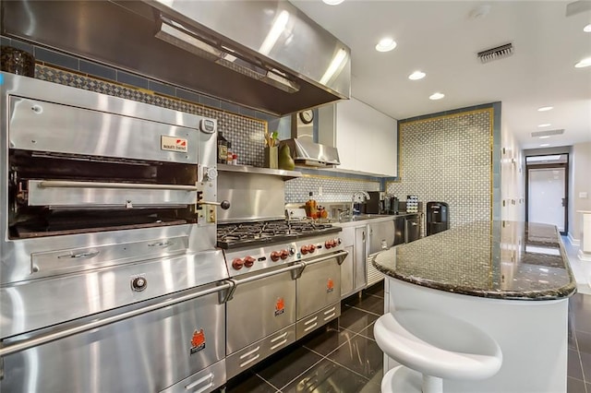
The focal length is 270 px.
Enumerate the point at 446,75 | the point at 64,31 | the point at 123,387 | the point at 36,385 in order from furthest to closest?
the point at 446,75
the point at 64,31
the point at 123,387
the point at 36,385

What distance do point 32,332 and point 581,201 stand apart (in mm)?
9903

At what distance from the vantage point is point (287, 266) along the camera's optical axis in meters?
1.93

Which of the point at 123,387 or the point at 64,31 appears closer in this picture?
the point at 123,387

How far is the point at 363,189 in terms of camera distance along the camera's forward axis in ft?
14.2

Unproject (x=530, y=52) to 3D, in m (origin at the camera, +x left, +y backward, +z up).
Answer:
(-2.14, -2.43, 1.31)

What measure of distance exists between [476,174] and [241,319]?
3.91 meters

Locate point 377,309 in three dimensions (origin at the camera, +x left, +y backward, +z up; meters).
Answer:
(-0.86, -2.81, -1.19)

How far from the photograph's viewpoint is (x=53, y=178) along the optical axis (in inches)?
47.4

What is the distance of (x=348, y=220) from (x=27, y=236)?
8.47ft

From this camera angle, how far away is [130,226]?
4.28ft

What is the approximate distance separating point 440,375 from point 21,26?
2439 mm

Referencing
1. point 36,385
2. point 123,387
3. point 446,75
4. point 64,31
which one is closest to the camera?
point 36,385

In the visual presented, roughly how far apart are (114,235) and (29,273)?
31cm

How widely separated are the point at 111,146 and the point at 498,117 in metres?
4.56

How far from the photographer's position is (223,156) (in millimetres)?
2197

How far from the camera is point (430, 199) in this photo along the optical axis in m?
4.36

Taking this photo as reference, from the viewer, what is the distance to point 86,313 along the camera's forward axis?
1.12 meters

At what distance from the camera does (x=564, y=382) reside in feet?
3.12

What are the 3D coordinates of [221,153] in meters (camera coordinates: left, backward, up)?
(0.61, -2.19, 0.35)

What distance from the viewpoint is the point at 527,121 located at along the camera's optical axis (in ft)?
15.6

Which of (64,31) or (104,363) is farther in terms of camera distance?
(64,31)

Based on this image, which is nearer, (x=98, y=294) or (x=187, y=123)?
(x=98, y=294)
